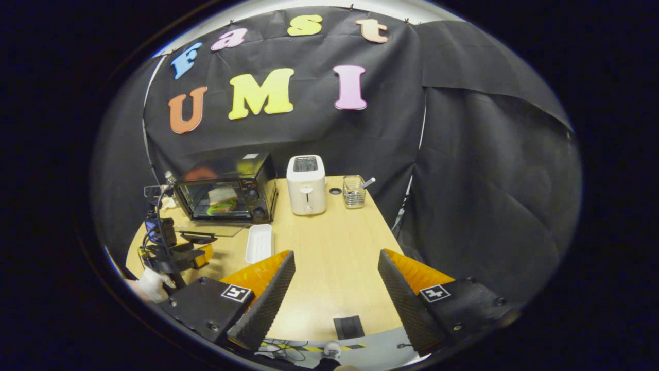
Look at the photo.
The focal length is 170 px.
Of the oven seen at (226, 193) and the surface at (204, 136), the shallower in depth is the oven seen at (226, 193).
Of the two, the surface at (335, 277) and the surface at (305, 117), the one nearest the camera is the surface at (335, 277).
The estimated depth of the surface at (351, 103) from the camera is 70.2 cm.
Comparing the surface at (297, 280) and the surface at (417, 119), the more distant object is the surface at (417, 119).
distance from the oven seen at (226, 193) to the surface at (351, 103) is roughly 70.5 cm
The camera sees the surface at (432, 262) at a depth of 72.7 cm.
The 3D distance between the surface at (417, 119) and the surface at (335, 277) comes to 90.9 cm.
